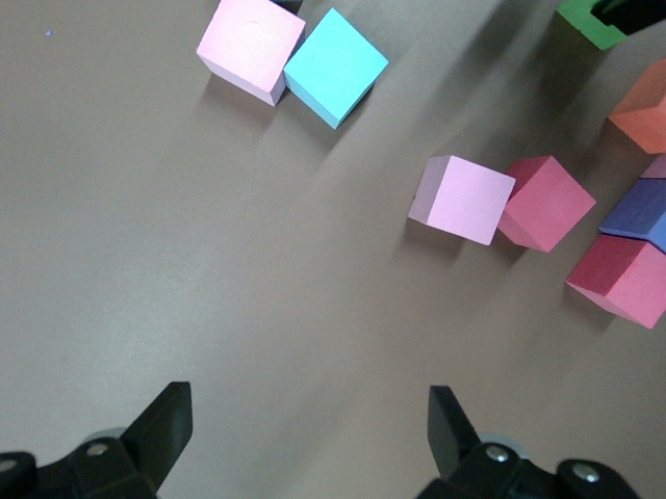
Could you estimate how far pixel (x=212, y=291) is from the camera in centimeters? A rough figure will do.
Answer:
40
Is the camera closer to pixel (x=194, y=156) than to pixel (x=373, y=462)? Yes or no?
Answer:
Yes
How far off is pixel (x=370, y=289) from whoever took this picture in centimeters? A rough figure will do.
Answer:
41
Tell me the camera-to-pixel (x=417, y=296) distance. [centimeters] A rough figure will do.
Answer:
41
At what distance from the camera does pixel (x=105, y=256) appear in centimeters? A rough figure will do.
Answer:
39
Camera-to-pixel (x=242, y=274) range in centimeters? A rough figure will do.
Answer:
40
